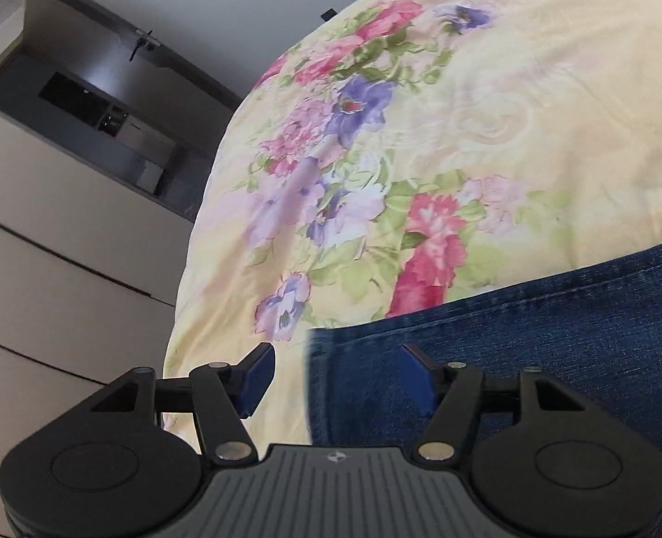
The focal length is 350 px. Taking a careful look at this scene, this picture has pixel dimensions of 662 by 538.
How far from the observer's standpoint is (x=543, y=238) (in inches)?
7.18

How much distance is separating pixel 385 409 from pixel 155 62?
201.5 cm

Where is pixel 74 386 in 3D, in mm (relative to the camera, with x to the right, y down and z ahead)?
(-991, 451, 1010)

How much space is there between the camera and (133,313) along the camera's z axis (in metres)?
1.247

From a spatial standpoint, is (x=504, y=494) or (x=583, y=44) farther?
(x=583, y=44)

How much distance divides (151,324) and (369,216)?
129.0cm

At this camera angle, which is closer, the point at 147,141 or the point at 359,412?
the point at 359,412

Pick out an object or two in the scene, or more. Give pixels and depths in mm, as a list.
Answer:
- jeans (565, 343): 154 mm
- bed (542, 112): 209 mm

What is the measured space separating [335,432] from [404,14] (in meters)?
0.531

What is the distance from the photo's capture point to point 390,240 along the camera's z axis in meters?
0.272

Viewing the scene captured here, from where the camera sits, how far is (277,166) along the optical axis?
0.428 meters

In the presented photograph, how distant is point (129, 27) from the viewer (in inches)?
47.70

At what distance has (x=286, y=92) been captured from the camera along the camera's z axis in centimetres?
52.3

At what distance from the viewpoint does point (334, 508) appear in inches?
1.84

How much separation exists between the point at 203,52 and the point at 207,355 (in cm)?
204.1

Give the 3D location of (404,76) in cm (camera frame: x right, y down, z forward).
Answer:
(8.2, -21.6, 34.2)

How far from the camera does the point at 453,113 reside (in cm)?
26.9

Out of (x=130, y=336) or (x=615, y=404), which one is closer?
(x=615, y=404)
